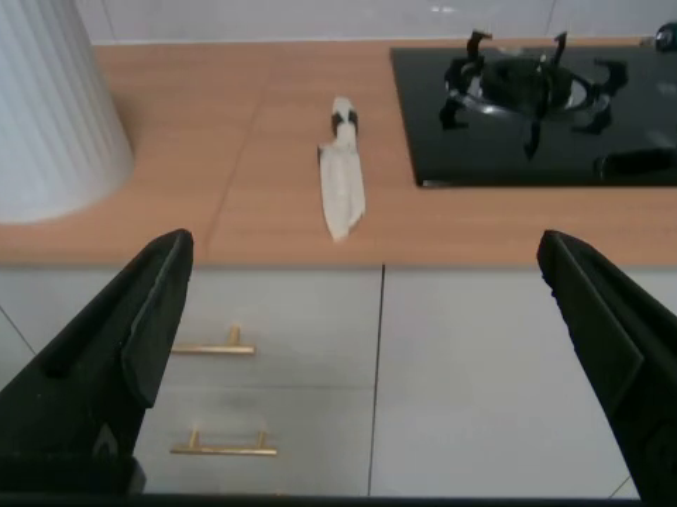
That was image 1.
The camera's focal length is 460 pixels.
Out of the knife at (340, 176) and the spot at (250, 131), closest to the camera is the knife at (340, 176).
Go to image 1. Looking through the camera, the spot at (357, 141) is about 502mm away.
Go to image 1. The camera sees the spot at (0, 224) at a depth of 414mm.
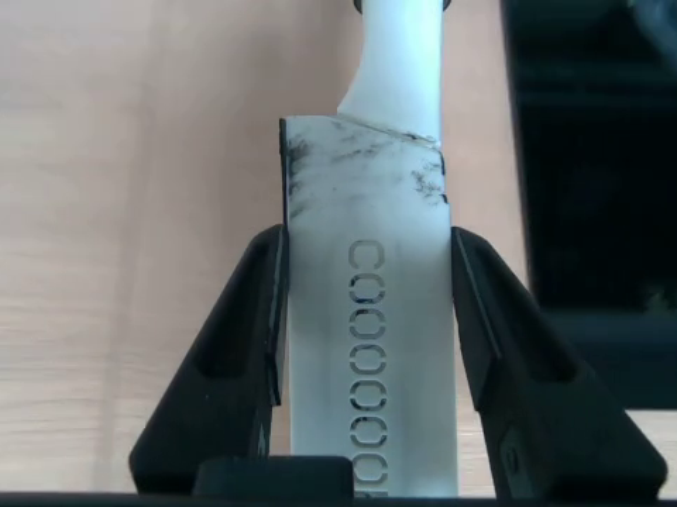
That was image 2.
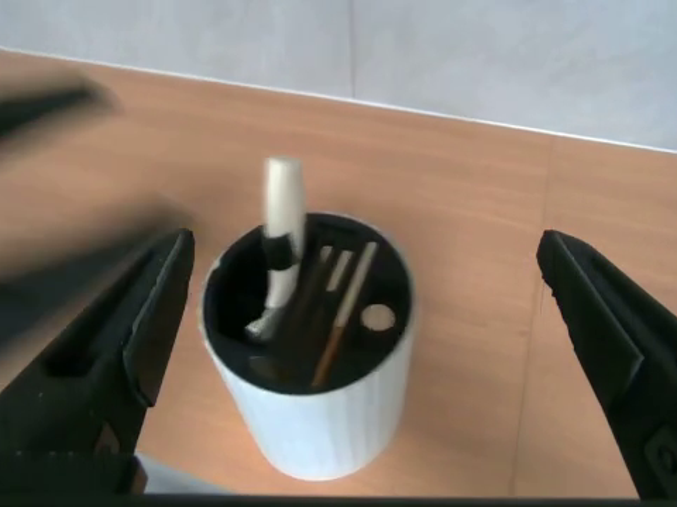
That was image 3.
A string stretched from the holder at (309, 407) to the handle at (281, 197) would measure 138mm.
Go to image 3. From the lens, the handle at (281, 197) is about 265mm away.
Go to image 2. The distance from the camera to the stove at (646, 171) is 252mm.
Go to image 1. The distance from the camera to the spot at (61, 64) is 390mm.
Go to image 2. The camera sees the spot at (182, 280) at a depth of 231mm.
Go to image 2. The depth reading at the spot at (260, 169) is 251mm.
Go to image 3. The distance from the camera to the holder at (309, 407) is 300mm.
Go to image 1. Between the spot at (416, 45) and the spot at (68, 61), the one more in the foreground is the spot at (68, 61).
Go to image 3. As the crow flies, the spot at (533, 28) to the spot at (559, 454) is 498mm.
